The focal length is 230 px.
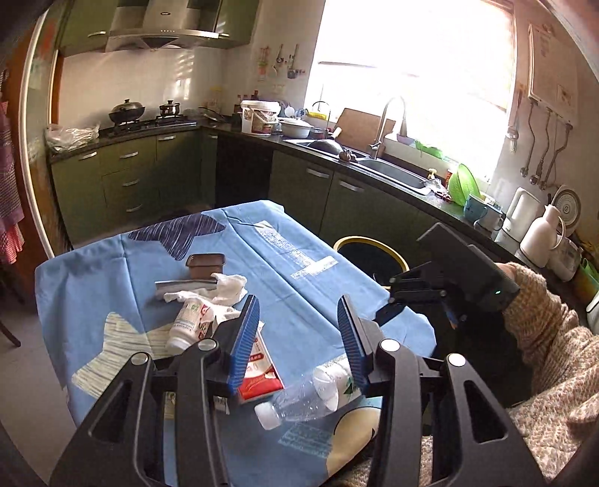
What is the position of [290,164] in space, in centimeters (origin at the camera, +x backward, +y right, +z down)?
(-114.1, -3.6, -41.8)

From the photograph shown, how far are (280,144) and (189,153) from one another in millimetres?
960

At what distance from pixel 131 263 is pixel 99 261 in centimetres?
7.9

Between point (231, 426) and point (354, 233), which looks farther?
point (354, 233)

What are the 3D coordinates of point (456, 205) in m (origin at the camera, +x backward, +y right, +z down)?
(-0.848, 0.721, -0.177)

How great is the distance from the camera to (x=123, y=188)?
4.361 ft

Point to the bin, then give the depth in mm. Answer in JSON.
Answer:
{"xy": [368, 258], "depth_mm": 717}

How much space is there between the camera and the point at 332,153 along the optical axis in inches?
45.72

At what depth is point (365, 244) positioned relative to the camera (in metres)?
0.701

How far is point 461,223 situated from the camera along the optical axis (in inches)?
26.87

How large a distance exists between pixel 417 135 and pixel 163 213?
79.80 inches

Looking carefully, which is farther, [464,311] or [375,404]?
[375,404]

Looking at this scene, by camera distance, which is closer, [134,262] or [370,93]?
[134,262]

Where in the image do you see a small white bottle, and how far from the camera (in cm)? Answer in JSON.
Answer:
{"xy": [185, 322], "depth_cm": 26.0}

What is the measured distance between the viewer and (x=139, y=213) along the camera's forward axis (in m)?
1.549

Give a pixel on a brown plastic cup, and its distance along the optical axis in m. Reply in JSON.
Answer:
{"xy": [206, 264], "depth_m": 0.366}

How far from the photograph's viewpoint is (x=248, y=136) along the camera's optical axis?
4.160ft

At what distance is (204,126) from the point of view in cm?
156.3

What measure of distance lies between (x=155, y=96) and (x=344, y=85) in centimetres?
168.2

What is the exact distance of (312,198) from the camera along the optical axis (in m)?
1.128
